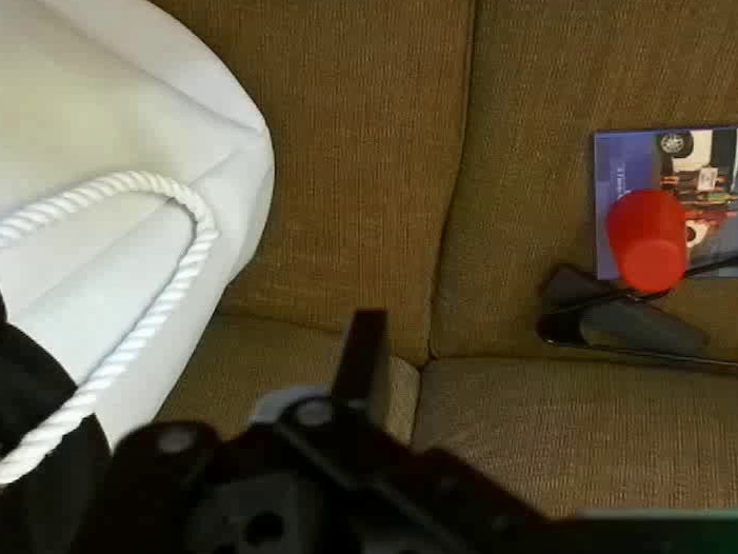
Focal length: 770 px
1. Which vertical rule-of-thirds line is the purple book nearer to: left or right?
Right.
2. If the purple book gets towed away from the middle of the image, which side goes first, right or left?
Right.
